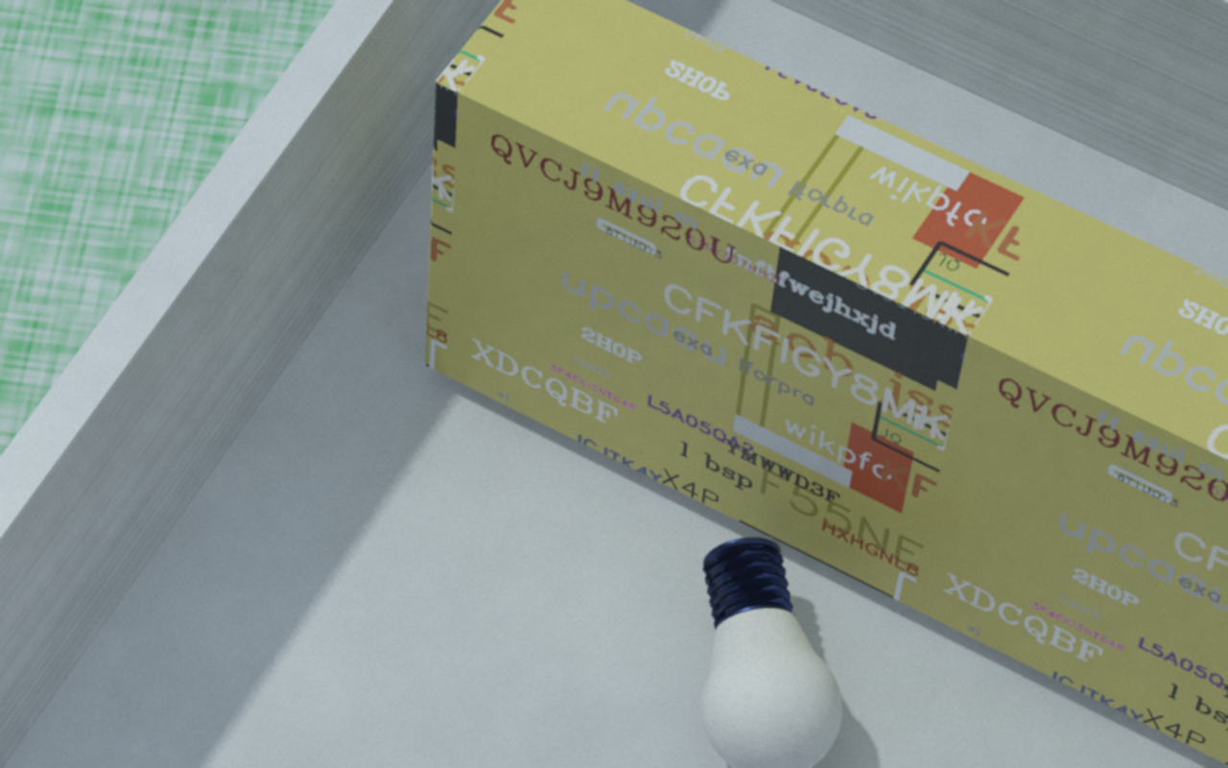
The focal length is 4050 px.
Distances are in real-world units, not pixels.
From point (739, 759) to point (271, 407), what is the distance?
0.442 feet

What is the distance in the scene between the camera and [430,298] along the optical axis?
0.847 m

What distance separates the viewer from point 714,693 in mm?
808

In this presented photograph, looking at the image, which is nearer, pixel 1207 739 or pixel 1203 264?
pixel 1207 739

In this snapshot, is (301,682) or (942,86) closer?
(301,682)

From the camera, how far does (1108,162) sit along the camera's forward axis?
89.6 centimetres

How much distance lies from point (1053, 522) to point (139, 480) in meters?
0.185

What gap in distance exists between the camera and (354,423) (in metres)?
0.865

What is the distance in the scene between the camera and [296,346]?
0.873 meters

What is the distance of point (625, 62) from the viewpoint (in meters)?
0.799

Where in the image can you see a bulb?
[763, 665]

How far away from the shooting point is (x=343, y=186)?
0.855 m

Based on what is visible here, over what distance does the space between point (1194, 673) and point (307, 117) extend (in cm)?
20.9

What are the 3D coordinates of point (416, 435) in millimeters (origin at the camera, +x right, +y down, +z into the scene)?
(-42, 11, 864)

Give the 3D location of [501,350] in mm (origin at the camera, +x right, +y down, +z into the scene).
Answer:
(-24, -7, 847)

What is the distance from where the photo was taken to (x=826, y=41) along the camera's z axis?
2.997ft

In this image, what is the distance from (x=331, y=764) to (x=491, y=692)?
36mm
